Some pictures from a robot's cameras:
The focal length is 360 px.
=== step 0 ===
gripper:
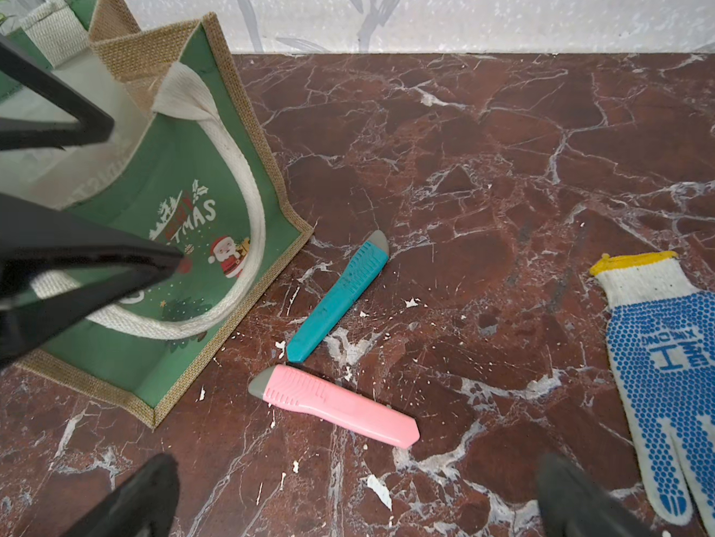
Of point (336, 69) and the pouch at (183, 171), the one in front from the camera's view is the pouch at (183, 171).
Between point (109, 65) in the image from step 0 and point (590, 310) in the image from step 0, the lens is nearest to point (109, 65) in the image from step 0.
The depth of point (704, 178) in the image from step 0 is 38.9 centimetres.
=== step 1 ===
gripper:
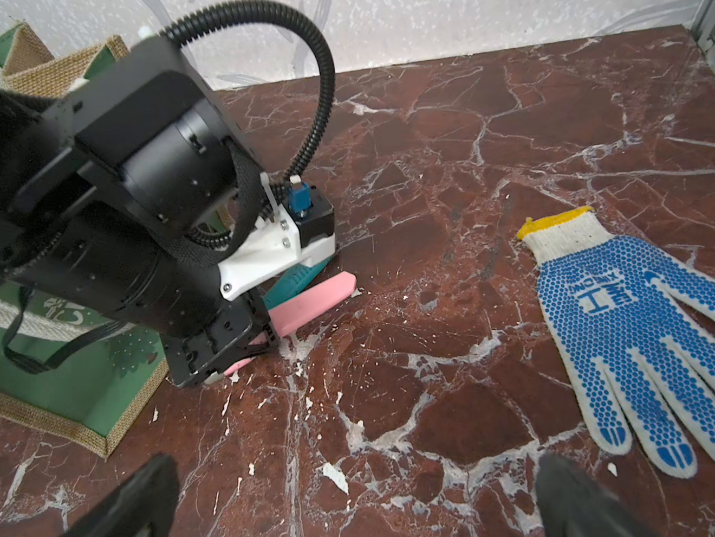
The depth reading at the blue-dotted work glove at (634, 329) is 30.6 centimetres.
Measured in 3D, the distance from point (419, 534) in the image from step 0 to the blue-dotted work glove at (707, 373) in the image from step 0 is 26.1 centimetres.
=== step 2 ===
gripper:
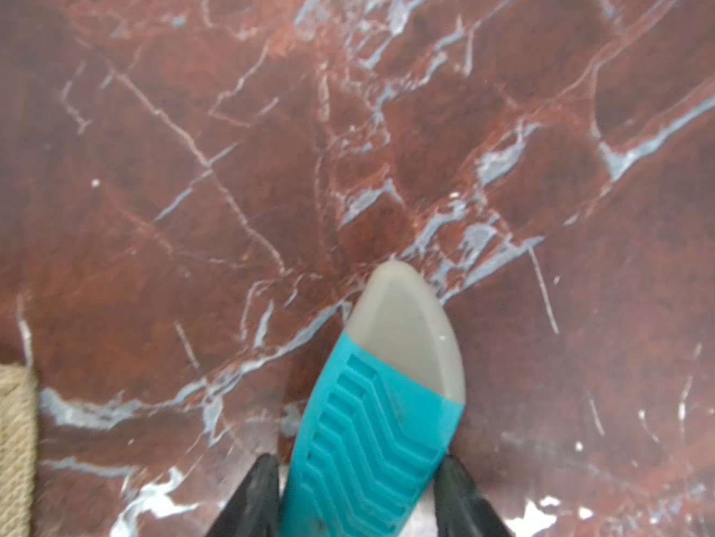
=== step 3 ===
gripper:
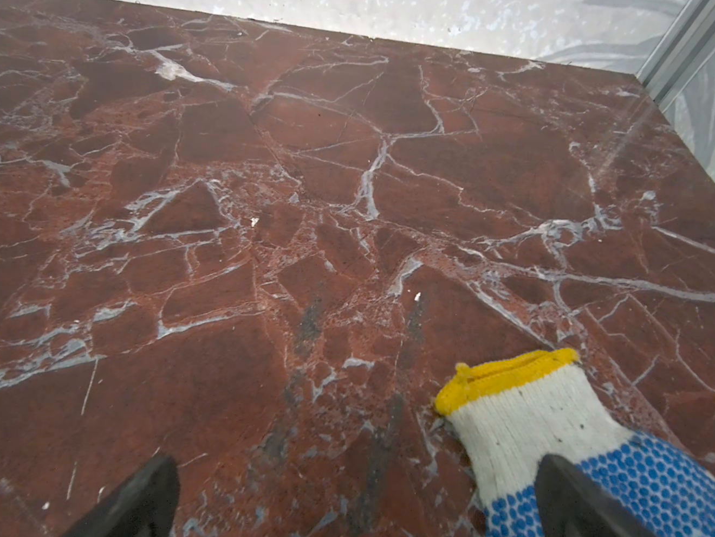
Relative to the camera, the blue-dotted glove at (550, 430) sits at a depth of 16.1 centimetres.
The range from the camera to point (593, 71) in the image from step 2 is 8.8 centimetres.
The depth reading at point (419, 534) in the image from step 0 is 28.4 centimetres.
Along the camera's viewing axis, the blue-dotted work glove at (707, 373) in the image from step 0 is 30.1 centimetres out.
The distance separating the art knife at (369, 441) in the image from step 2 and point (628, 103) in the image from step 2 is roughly 9.7 centimetres.
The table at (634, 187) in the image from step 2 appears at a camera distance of 9.1 centimetres.
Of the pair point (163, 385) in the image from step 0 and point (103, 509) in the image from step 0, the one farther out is point (163, 385) in the image from step 0.
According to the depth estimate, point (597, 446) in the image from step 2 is 9.8 centimetres from the camera.
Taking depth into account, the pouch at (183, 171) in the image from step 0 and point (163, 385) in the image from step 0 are 20.9 centimetres apart.
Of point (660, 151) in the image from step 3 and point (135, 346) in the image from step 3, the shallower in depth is point (135, 346) in the image from step 3.
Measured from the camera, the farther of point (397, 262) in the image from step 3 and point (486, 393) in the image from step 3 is point (397, 262) in the image from step 3.
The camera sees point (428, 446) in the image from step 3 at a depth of 15.9 centimetres.
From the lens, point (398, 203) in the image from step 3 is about 23.7 centimetres away.
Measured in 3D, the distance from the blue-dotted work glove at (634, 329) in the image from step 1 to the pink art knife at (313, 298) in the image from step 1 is 27.6 centimetres.
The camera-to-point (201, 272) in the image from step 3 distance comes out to 19.2 centimetres.
